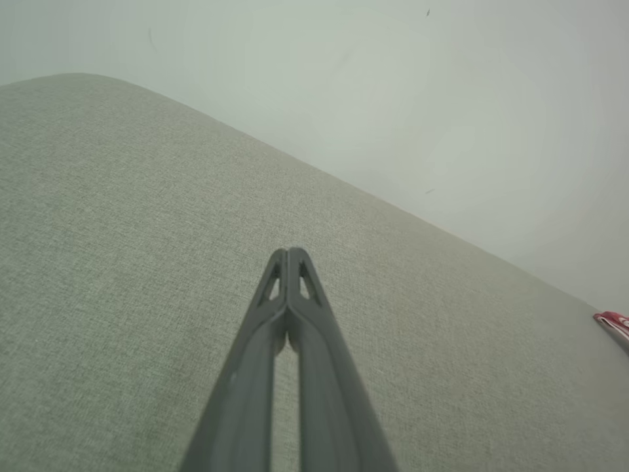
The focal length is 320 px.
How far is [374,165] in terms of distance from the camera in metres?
0.64

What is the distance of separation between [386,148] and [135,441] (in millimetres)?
598

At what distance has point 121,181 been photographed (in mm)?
245

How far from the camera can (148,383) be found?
5.99 inches

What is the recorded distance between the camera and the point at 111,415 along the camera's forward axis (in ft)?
0.45

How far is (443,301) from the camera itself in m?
0.32

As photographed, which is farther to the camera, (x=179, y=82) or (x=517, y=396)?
(x=179, y=82)

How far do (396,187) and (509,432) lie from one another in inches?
19.42

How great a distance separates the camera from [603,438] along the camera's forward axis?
0.938ft

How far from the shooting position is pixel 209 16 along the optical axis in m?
0.52

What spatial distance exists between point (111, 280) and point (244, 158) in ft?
0.75

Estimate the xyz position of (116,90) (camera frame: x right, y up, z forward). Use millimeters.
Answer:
(-252, 187, 386)

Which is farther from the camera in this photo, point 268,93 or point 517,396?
point 268,93

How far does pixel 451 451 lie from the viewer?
203mm

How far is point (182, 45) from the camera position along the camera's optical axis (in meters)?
0.54

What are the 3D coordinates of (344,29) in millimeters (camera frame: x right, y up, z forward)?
(48, 335, 529)

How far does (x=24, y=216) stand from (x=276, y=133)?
0.49 metres

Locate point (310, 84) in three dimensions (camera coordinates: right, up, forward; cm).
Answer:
(-0.6, 26.8, 57.3)

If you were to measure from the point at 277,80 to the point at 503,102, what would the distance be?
1.285 feet

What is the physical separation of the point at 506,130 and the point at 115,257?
0.65 meters

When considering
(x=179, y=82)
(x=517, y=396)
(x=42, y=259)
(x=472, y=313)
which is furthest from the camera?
(x=179, y=82)

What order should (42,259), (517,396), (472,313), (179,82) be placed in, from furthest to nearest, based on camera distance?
(179,82)
(472,313)
(517,396)
(42,259)
